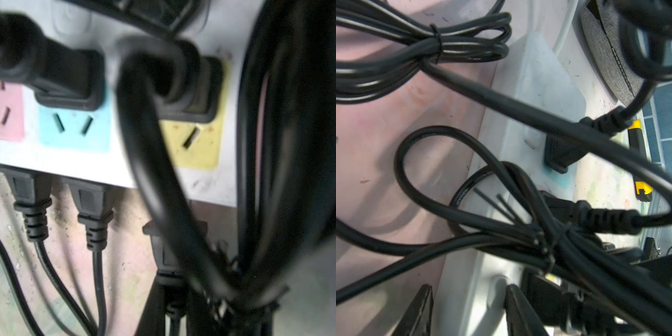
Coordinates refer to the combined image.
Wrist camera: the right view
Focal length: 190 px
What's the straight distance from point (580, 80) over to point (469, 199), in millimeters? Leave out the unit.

201

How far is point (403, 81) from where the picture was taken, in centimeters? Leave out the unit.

8.2

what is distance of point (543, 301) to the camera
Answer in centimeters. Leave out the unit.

9.5

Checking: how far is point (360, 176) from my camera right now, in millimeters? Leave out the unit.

69

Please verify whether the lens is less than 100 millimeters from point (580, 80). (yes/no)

no

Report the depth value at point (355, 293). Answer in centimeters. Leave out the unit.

6.0

